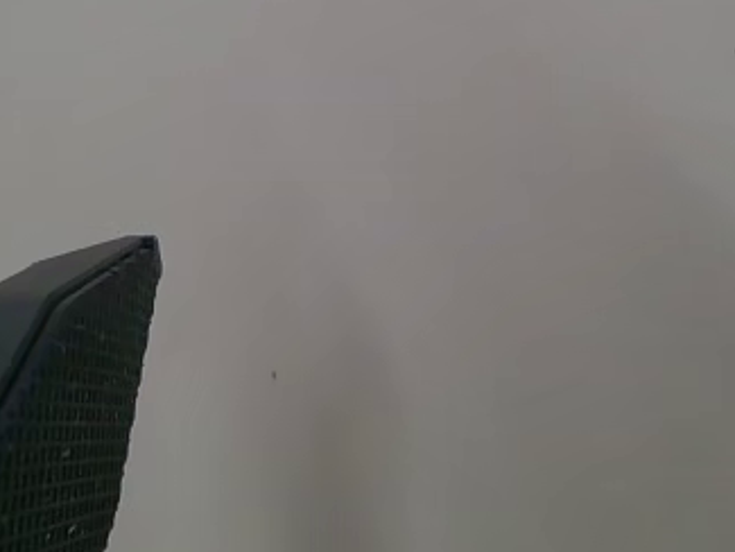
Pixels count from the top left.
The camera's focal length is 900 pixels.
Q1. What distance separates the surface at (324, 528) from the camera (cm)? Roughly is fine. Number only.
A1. 15

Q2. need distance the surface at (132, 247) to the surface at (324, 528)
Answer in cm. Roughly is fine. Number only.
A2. 7

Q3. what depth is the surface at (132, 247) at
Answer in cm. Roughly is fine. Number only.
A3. 9

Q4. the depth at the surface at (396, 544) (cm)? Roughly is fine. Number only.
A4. 14

